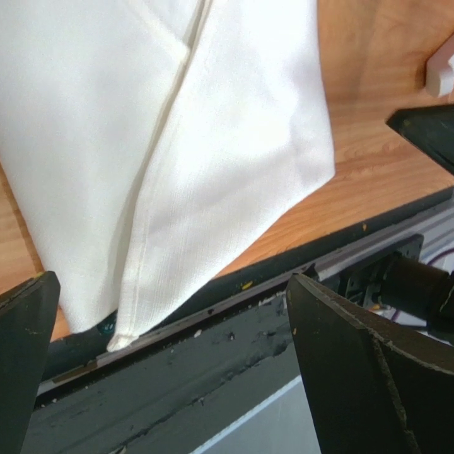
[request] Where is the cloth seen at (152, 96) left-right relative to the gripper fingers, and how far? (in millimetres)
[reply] 11 mm to the left.
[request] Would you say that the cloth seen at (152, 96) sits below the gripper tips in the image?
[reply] No.
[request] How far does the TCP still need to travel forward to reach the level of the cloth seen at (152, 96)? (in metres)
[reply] About 0.109 m.
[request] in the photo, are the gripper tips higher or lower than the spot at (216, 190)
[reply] Lower.
